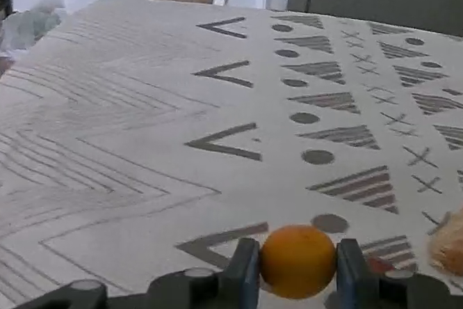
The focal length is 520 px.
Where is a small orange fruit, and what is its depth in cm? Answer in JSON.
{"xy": [296, 255], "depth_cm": 13.3}
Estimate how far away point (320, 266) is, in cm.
13.3
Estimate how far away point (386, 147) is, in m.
0.320
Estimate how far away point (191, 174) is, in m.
0.275
